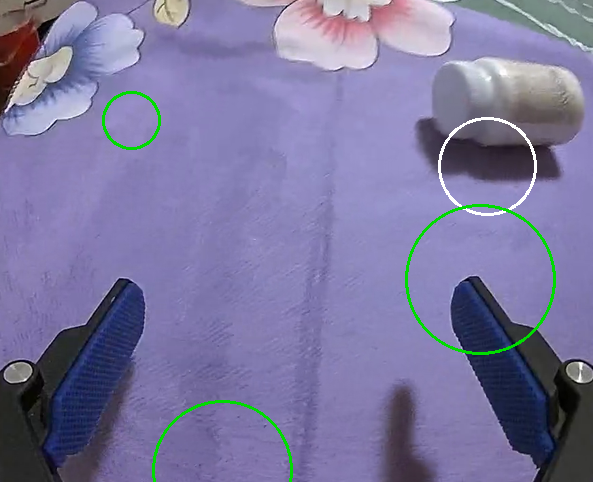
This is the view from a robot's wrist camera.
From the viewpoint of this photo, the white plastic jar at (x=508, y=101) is 17.5 centimetres away.
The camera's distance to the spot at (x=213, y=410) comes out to 12.3 centimetres.
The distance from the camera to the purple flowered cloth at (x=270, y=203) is 16.9 centimetres.
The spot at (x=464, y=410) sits 12.9 centimetres from the camera.
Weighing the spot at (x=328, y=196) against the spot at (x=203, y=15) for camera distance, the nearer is the spot at (x=328, y=196).
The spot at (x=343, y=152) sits 19.1 centimetres from the camera.
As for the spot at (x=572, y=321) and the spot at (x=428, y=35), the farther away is the spot at (x=428, y=35).
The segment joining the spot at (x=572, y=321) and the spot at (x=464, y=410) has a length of 6.9 centimetres.
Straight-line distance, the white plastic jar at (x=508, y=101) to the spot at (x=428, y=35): 10.3 centimetres.
